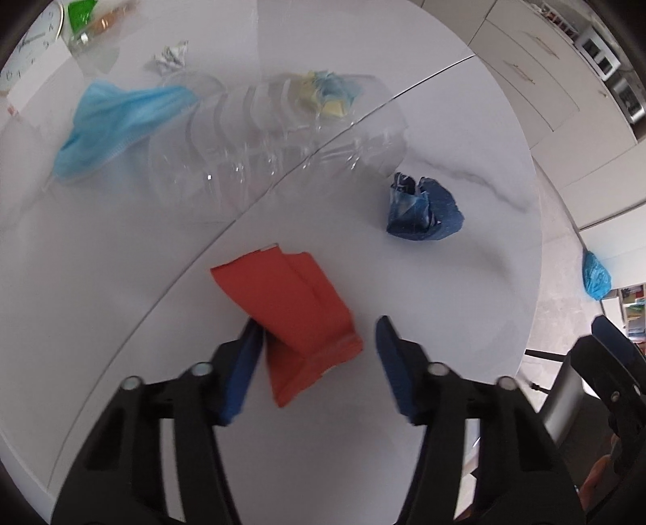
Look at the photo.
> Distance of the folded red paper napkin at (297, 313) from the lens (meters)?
approx. 0.107m
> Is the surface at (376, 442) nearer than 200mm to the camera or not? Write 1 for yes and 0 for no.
1
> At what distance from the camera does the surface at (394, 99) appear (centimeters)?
approx. 17.3cm
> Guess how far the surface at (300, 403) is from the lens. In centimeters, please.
approx. 12.4cm
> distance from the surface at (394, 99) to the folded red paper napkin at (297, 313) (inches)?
approx. 7.5in
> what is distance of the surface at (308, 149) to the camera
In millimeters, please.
approx. 153mm
